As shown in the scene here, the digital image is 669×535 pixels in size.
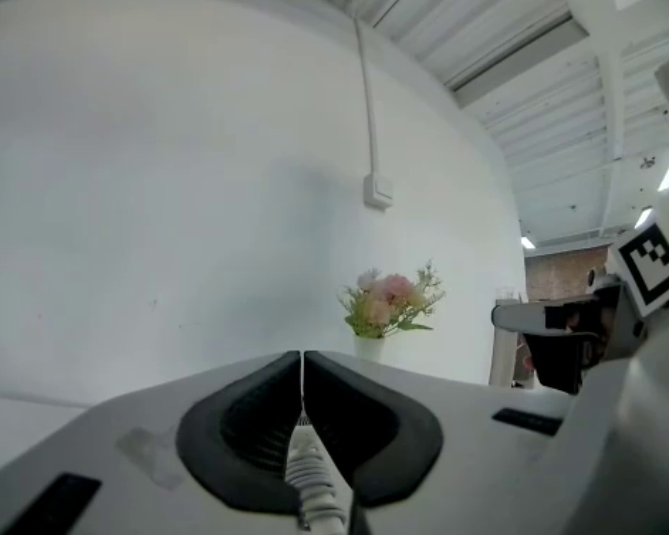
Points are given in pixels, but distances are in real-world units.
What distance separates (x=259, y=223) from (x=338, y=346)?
348mm

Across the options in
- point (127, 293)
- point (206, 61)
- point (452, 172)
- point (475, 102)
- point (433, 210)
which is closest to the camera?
point (127, 293)

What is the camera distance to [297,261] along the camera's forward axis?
0.477m

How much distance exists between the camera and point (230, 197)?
0.399 m

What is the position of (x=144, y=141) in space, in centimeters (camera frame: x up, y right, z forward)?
(26.1, -38.7, 29.2)

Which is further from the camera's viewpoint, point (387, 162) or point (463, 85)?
point (463, 85)

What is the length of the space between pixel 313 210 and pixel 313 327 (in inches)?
10.94

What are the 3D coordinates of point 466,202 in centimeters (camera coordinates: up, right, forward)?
(32.0, 68.9, 102.0)

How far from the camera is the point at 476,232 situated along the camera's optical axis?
105.0 cm

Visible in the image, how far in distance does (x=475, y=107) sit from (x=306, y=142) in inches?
64.54

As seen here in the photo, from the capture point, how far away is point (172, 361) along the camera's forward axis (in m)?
0.318

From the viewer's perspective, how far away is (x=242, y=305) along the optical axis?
0.402m

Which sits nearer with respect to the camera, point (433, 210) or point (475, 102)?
point (433, 210)

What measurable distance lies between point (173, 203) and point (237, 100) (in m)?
0.322

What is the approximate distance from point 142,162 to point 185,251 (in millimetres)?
213

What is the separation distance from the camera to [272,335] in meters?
0.432

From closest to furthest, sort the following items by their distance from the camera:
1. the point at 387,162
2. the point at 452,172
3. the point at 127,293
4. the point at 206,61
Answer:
the point at 127,293 < the point at 206,61 < the point at 387,162 < the point at 452,172

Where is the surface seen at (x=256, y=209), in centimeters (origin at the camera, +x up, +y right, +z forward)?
(12.6, -16.7, 43.0)

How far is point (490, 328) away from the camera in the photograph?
42.81 inches

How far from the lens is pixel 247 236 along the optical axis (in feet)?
1.368

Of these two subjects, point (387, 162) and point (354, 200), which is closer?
point (354, 200)

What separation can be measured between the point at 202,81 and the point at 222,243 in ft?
1.424

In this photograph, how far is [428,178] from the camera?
0.827m
